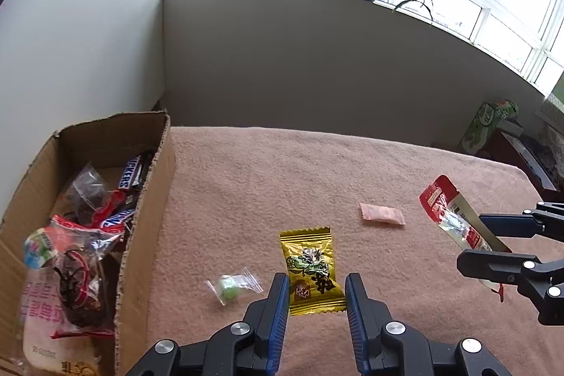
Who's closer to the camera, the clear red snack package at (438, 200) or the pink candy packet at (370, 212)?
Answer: the clear red snack package
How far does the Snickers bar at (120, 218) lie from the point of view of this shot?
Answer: about 14.2 centimetres
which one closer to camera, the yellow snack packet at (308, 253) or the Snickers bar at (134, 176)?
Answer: the yellow snack packet
